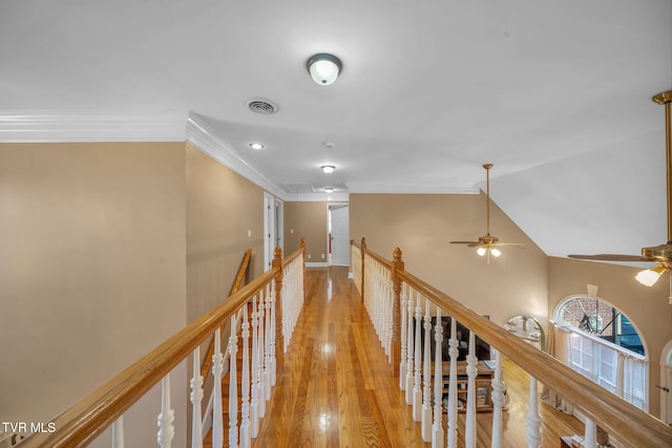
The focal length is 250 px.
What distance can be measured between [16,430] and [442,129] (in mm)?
5003

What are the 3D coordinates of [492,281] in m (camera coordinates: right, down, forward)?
(3.78, 1.39, 6.08)

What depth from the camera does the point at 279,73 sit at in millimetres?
1724

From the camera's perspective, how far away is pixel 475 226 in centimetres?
593

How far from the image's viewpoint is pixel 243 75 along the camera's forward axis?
1746mm

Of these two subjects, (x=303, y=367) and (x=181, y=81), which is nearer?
(x=181, y=81)

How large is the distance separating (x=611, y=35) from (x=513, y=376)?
5.76 meters

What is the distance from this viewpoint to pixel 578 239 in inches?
190

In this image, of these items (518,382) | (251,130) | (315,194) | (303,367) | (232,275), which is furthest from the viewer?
(315,194)

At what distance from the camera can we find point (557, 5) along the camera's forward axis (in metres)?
1.22

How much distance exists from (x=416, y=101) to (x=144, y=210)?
106 inches

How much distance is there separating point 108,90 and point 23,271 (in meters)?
1.94

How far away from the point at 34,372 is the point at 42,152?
2.07m

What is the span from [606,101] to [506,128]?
0.72 m

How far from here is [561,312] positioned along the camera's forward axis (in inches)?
237

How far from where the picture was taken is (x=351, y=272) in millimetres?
6266

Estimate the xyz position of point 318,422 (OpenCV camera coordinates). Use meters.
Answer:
(-0.11, 1.25, 1.58)

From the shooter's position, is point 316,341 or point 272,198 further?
point 272,198

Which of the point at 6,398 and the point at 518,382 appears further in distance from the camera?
the point at 518,382

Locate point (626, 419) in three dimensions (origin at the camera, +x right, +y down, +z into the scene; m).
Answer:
(0.56, 0.38, 0.49)

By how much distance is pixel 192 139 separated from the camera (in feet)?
8.30

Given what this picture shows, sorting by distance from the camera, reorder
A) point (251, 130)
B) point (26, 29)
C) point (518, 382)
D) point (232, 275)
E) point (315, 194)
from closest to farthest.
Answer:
point (26, 29), point (251, 130), point (232, 275), point (518, 382), point (315, 194)

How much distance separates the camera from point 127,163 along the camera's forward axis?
8.02ft
